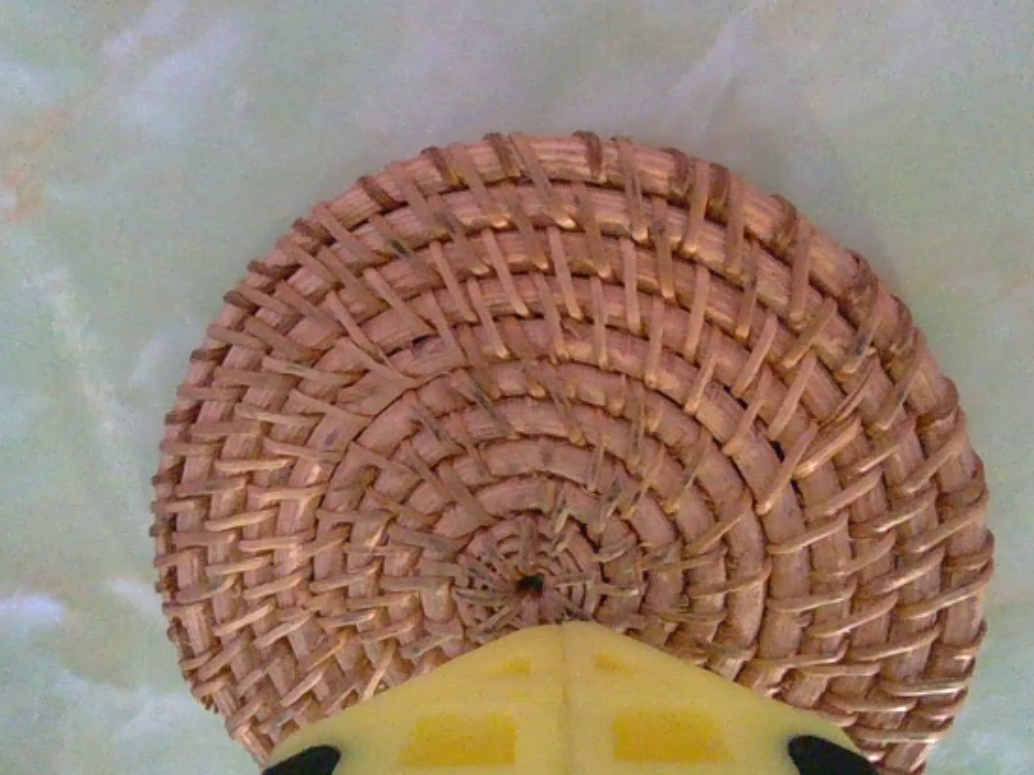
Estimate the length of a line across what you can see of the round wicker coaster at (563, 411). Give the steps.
Real size ≈ 9.8 cm
Edges: (166, 431), (983, 476)
Size in the image = sqrt((983 - 166)^2 + (476 - 431)^2) = 818 px
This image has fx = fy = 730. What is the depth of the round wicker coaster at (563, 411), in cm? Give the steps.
Depth = focal length * real size / size in the image = 730 * 9.8 / 818 = 8.7 cm
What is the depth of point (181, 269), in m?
0.095
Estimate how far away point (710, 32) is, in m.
0.080
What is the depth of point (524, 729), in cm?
6.6
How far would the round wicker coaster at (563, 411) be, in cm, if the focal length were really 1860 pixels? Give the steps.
Depth = focal length * real size / size in the image = 1860 * 9.8 / 818 = 22.3 cm
